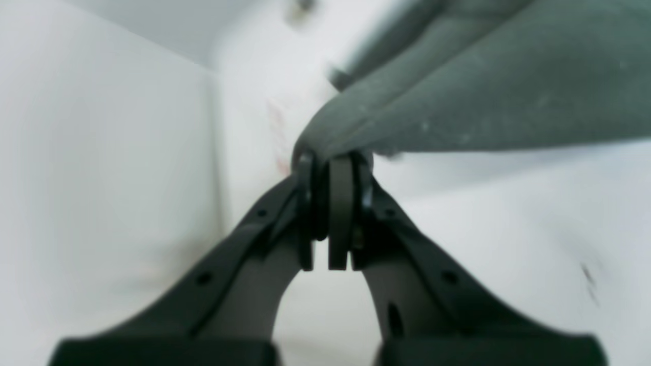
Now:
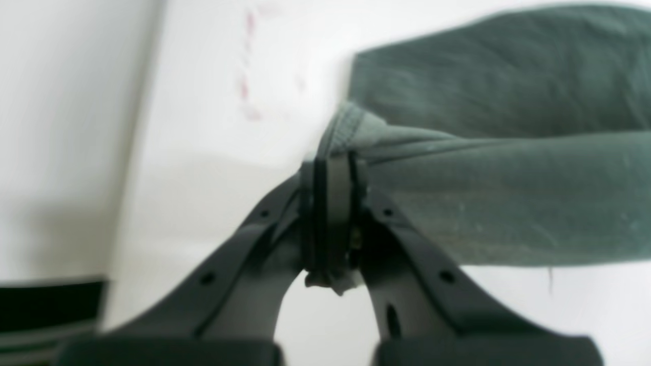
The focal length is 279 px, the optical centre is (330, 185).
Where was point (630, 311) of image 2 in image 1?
out of view
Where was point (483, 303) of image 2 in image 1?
on the gripper
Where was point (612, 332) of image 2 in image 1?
out of view
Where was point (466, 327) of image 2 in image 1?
on the gripper
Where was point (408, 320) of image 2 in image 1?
on the gripper
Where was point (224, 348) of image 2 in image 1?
on the gripper
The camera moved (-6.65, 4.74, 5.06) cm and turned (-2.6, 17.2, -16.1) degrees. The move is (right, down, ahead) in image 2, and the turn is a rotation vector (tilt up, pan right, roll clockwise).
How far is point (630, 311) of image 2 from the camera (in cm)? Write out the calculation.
Same point in image 1: out of view, so can't triangulate
Depth by eye ≈ 19.1 cm
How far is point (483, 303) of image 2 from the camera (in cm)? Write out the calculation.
Same point in image 1: it moves with the camera, so can't triangulate
Depth by eye ≈ 5.5 cm
